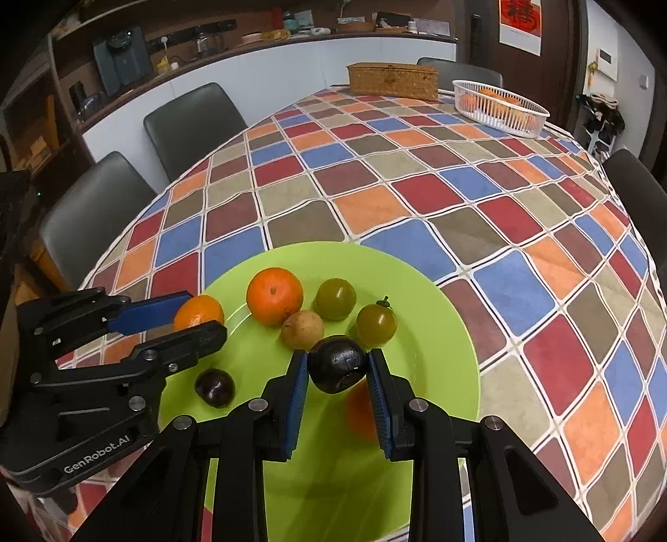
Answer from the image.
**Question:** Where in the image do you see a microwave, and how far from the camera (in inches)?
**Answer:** Not found

**Question:** What's the depth of the spot at x=488, y=236 in this frame?
**Answer:** 8.9 inches

**Question:** Which is further into the scene, the spot at x=291, y=192 or the dark plum at x=338, y=364?
**Answer:** The spot at x=291, y=192

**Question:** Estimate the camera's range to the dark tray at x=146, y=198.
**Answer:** Not visible

**Question:** how far apart the spot at x=264, y=159 and the spot at x=193, y=341
**Answer:** 13.9 inches

